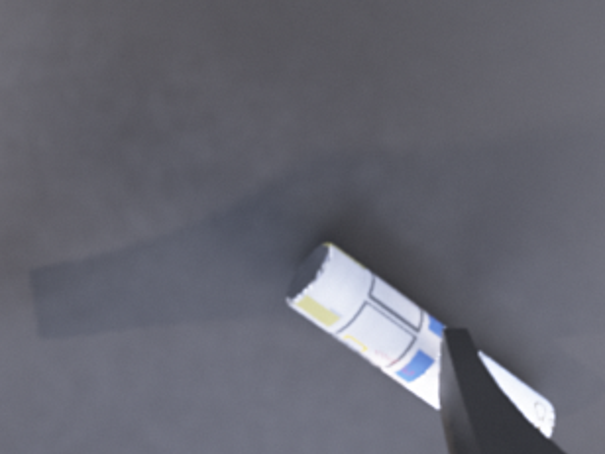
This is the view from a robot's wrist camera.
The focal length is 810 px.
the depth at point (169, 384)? 131 mm.
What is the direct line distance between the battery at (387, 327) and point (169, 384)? 39 mm.
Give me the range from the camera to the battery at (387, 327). 114 mm.
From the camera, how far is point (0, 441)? 137 mm.
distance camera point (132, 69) 110 mm.
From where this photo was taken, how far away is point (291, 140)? 113 mm.
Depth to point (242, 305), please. 125 mm.
